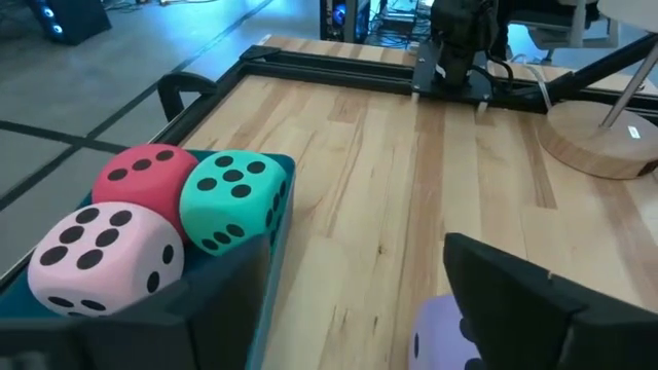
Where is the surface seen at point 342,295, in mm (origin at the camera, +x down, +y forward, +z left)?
(98, 305, -11)

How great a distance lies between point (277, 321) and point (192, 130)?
12.76 inches

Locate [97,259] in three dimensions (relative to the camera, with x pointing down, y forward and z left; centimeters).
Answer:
(5.1, 23.4, 16.6)

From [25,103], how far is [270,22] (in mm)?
2057

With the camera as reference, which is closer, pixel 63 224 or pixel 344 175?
pixel 63 224

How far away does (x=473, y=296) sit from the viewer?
3.56 inches

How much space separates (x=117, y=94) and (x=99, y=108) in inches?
7.38

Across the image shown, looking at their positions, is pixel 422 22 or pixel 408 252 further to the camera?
pixel 422 22

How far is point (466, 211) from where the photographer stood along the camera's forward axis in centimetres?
37.8

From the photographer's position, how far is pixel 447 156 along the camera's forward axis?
448mm

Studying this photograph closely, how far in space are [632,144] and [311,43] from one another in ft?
1.904

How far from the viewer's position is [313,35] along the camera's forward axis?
9.777 feet

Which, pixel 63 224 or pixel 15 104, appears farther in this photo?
pixel 15 104

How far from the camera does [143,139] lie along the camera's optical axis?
6.227 feet

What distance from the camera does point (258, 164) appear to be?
1.017ft

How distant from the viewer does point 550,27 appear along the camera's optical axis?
6.292 ft

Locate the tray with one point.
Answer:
[273, 261]

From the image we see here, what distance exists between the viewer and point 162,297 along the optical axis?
64mm
